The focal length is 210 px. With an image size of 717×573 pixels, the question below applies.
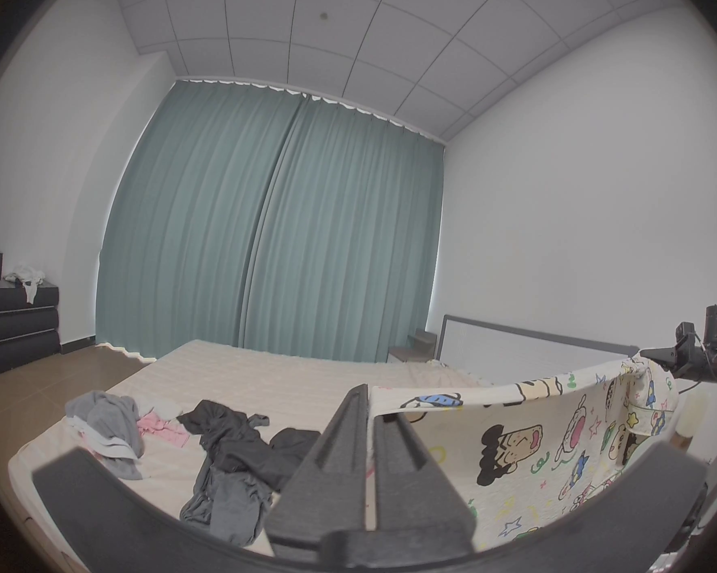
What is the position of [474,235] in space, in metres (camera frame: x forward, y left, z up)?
(1.610, -0.983, 0.438)

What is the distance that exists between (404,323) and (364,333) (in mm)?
428

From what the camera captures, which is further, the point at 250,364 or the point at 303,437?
the point at 250,364

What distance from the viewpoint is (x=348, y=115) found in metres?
1.840

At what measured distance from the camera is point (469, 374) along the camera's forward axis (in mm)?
1219

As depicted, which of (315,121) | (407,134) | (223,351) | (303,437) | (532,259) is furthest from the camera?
(407,134)

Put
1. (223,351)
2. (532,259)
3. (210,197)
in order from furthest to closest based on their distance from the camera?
(210,197), (223,351), (532,259)

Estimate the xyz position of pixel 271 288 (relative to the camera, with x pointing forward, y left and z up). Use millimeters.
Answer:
(1680, 721, -22)

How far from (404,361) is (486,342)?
28.92 inches

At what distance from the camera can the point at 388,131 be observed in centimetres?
196.7

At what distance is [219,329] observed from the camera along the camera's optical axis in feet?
5.151

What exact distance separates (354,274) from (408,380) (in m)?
1.013

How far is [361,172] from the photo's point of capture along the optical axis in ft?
6.191

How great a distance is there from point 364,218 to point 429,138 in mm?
1420

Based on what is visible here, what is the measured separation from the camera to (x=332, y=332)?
183.5cm

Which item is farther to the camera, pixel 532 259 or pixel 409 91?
pixel 409 91

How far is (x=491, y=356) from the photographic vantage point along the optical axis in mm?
1226

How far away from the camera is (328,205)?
180.7cm

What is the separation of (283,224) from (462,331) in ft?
5.669

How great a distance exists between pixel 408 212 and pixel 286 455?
2107 millimetres

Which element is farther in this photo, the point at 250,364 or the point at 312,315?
the point at 312,315

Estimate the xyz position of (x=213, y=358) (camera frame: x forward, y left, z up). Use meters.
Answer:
(1.061, 0.854, -0.425)

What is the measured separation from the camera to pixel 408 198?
2026mm
